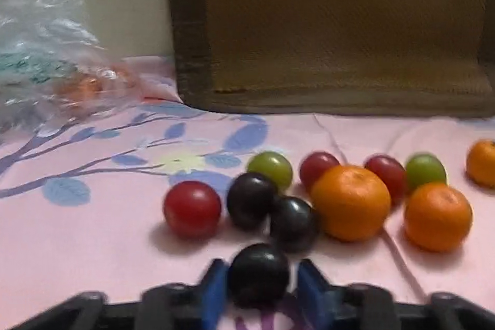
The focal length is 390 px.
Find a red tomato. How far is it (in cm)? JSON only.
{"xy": [192, 207], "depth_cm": 18.3}
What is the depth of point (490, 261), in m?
0.18
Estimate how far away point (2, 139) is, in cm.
26.8
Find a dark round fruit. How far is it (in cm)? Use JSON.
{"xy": [258, 271], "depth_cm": 14.4}
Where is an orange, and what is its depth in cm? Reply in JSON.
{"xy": [351, 200], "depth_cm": 18.3}
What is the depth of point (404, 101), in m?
0.37
